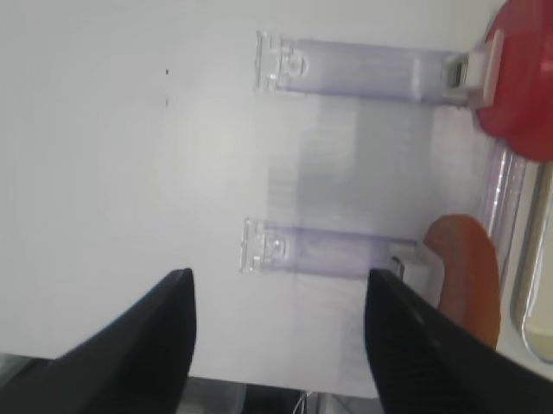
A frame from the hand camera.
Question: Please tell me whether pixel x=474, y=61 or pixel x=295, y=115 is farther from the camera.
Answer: pixel x=295, y=115

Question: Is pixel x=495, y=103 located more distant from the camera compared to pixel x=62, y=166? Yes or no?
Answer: no

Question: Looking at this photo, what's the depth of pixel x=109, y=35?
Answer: 297 millimeters

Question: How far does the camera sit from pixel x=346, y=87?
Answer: 295 millimeters

